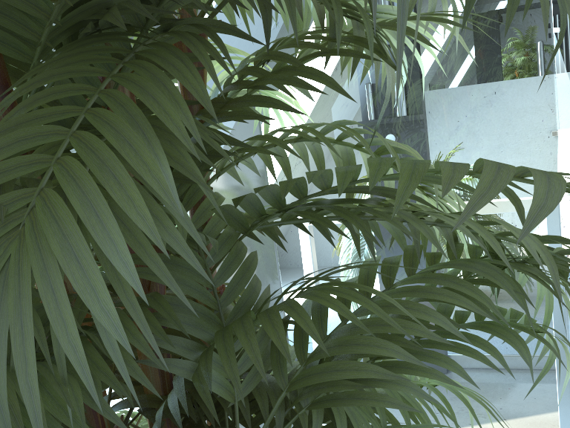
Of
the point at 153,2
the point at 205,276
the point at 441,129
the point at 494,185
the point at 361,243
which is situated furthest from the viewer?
the point at 361,243

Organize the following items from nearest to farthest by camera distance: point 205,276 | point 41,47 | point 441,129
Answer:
point 205,276 < point 41,47 < point 441,129

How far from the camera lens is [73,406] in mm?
404

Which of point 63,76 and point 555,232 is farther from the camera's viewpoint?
point 555,232

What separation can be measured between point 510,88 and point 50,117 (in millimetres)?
1379

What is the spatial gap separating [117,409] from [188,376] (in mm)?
129

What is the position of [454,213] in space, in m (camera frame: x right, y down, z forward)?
(0.15, 0.00, 0.58)

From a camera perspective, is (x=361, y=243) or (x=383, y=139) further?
(x=361, y=243)

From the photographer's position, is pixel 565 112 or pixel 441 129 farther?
pixel 565 112

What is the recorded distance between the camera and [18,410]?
1.12 feet

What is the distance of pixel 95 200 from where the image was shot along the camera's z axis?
1.09 feet

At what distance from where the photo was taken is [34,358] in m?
0.29

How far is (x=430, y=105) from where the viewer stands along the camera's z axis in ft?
5.38

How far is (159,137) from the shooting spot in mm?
475

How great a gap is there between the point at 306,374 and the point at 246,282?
0.10 m

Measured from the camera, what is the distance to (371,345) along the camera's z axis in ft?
1.71

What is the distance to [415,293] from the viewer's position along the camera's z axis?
0.55m

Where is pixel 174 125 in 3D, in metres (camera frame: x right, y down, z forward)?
(-0.06, -0.05, 0.39)

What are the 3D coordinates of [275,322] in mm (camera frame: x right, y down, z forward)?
(-6, 74, 447)

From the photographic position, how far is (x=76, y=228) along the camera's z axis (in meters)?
0.32

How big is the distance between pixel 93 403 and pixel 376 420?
28 centimetres

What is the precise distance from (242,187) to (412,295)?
136cm

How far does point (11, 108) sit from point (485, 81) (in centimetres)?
129
